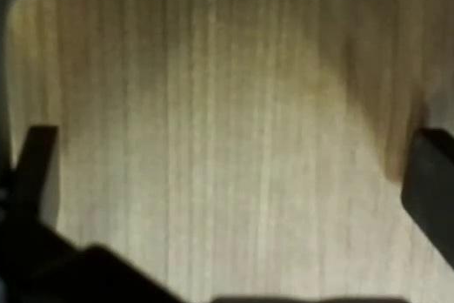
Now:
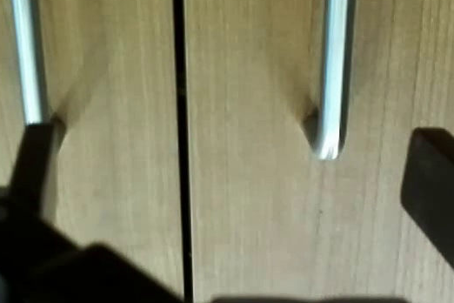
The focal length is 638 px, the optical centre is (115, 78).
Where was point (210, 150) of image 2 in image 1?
out of view
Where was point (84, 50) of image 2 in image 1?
out of view
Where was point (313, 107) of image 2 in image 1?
hidden
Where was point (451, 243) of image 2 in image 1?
on the gripper
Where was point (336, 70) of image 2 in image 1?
out of view
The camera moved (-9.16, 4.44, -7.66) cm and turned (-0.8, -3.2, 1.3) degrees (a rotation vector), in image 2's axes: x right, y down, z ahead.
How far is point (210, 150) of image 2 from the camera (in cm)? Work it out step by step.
Match in image 1: out of view, so can't triangulate
Estimated depth ≈ 26.5 cm
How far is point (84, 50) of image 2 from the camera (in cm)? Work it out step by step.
Match in image 1: out of view, so can't triangulate
Estimated depth ≈ 25.6 cm
